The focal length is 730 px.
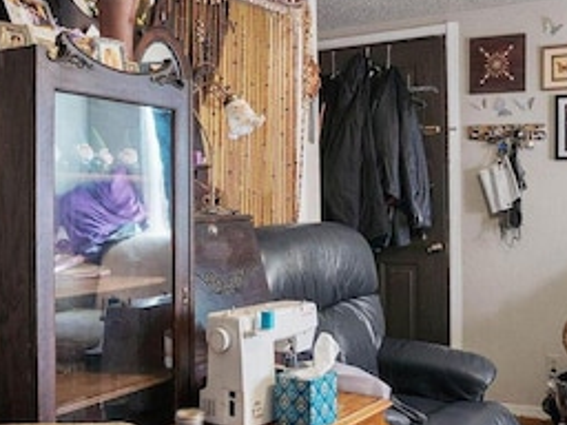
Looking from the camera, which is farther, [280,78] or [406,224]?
[406,224]

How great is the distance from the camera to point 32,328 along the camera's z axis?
150cm

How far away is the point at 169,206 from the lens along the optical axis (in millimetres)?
1869

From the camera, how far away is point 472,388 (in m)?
2.70

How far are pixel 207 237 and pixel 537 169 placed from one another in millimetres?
2396

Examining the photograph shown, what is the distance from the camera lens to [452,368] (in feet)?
8.99

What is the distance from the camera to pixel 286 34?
9.99 ft

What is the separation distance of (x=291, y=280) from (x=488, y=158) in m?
1.93

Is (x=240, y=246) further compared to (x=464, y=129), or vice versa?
(x=464, y=129)

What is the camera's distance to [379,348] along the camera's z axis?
289cm

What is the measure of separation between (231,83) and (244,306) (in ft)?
3.28

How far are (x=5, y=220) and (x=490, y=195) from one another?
2.97m

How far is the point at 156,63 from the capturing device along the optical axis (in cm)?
213

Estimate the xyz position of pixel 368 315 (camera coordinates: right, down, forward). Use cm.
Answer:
(34, 41, 289)

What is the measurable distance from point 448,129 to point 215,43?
1855 mm

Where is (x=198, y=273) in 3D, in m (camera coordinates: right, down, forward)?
(-0.24, 0.17, 2.06)

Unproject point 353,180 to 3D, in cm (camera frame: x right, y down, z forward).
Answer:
(40, -18, 406)

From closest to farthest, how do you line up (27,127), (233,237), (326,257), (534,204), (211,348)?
(27,127), (211,348), (233,237), (326,257), (534,204)

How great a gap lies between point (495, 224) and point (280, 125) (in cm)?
161

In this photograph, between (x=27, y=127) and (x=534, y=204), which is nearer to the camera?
(x=27, y=127)

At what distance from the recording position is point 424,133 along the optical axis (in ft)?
13.7

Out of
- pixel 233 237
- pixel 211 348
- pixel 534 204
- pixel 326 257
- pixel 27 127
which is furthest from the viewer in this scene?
pixel 534 204

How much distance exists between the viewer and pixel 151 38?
6.66 feet
